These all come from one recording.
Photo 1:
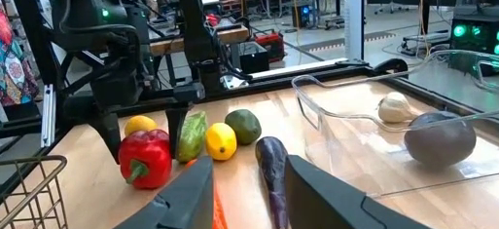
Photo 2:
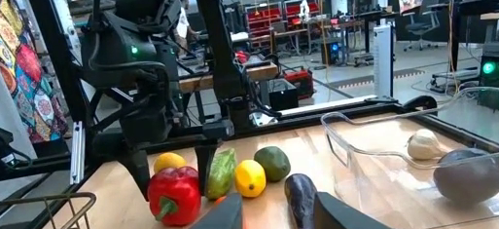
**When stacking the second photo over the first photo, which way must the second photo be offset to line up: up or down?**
up

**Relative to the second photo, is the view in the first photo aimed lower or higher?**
lower

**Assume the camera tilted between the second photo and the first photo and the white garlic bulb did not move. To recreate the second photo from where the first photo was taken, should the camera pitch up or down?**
up

